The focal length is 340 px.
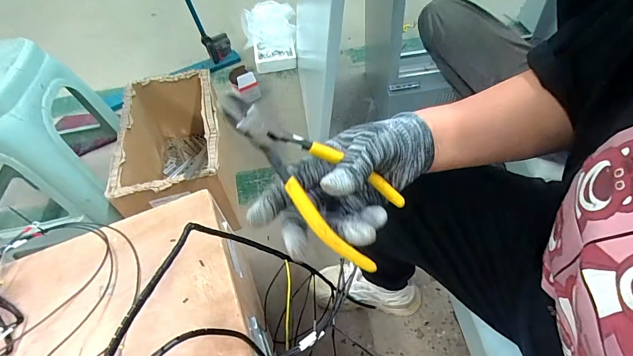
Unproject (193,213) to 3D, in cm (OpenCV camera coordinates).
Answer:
(-22.9, 6.7, 62.5)

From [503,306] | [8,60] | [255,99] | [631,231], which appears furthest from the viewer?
[255,99]

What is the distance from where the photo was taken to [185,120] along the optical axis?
111.7 centimetres

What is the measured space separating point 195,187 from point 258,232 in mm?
250

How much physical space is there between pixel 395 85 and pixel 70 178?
866 millimetres

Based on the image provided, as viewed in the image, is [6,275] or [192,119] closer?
[6,275]

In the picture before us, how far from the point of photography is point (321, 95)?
150.2 centimetres

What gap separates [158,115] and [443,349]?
1014mm

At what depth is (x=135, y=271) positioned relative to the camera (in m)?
0.560

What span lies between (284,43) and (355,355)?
116.3 cm

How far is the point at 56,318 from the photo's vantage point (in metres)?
0.520

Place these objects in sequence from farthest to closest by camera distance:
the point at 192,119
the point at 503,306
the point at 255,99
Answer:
the point at 255,99, the point at 192,119, the point at 503,306

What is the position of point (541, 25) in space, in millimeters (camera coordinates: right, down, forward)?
(829, -562, 1236)

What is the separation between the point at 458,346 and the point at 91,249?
74.5 cm

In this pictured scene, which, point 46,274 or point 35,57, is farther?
point 35,57

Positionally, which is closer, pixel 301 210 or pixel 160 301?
pixel 301 210

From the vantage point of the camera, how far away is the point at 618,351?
17.9 cm

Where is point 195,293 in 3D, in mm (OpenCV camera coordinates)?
(-192, 182, 530)

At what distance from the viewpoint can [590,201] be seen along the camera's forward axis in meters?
0.215

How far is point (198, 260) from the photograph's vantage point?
564mm

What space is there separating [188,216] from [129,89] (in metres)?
0.575

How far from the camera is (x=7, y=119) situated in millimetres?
663

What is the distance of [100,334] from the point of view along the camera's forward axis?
490 millimetres
